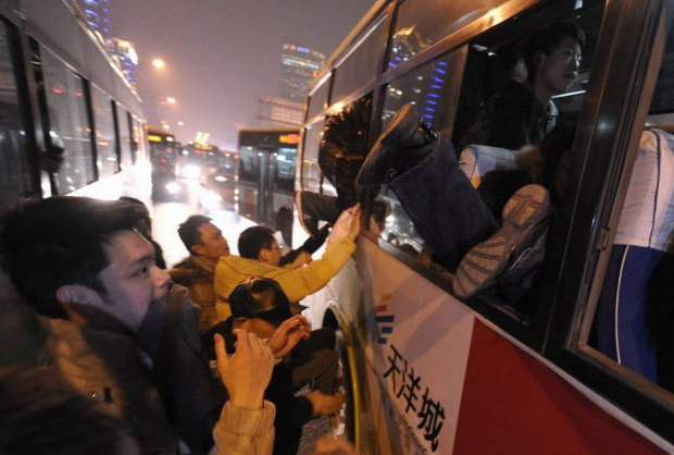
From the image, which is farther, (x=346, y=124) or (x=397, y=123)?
(x=346, y=124)

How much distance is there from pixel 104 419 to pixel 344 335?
200 centimetres

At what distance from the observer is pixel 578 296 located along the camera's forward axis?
823mm

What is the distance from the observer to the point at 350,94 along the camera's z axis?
2.92 metres

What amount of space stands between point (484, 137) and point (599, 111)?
2.83ft

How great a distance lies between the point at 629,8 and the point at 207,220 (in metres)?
2.61

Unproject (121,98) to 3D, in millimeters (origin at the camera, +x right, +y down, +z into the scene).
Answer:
(-3719, -2220, 6027)

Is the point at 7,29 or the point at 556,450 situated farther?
the point at 7,29

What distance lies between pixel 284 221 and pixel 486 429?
23.2 ft

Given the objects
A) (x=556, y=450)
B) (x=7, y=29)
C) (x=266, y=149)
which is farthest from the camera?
(x=266, y=149)

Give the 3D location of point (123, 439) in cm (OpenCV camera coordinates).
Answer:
(-42, 41, 68)

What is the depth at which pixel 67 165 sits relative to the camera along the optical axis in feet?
9.36

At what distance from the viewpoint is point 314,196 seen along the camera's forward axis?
3219 mm

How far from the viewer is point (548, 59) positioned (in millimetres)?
1623

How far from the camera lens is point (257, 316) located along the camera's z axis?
180 centimetres

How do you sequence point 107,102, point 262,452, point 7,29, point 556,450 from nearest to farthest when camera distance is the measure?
point 556,450 < point 262,452 < point 7,29 < point 107,102

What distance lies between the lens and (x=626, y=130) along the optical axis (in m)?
0.75

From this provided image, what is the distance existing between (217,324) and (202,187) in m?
17.2

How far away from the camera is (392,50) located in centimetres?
206

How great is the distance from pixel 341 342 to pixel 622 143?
85.8 inches

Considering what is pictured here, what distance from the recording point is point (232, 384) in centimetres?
107

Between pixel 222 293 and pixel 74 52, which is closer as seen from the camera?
pixel 222 293

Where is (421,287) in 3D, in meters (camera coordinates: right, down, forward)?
(0.38, 0.27, 1.58)
